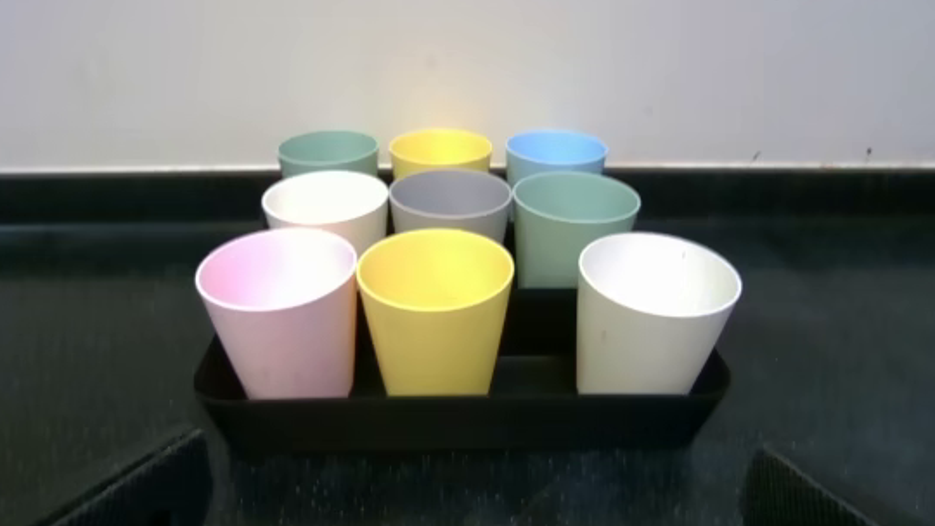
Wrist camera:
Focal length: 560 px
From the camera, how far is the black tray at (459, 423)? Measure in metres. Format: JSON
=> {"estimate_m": 0.27}
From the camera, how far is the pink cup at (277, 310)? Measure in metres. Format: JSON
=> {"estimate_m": 0.24}
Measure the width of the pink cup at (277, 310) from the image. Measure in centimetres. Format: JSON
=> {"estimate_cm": 7}
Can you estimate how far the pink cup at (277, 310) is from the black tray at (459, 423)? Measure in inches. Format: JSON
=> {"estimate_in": 4}
